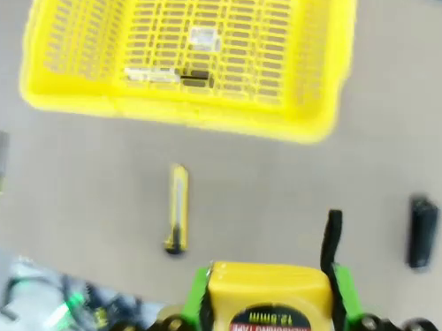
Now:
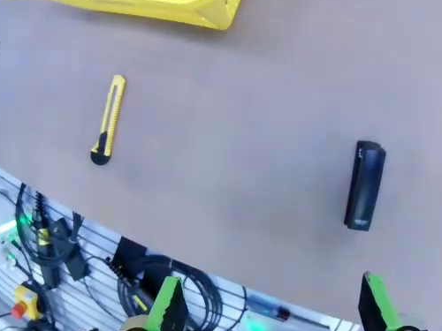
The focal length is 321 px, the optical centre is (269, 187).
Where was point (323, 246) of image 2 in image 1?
[391, 285]
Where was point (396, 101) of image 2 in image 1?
[437, 157]
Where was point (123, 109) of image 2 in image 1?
[191, 201]
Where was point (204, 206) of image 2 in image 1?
hidden
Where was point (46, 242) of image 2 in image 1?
[105, 319]
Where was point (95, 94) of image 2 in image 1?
[155, 188]
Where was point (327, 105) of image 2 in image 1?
[384, 172]
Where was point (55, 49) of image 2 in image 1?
[89, 142]
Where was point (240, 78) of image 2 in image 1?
[307, 160]
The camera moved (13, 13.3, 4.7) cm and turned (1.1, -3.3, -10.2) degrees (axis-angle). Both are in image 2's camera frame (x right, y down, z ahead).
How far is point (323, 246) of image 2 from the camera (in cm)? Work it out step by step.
Match in image 1: (391, 285)
Lens distortion: too large to triangulate
Estimated depth ≈ 45.4 cm
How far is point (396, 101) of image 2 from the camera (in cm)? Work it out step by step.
Match in image 1: (437, 157)
Lens distortion: too large to triangulate
Estimated depth ≈ 41.5 cm
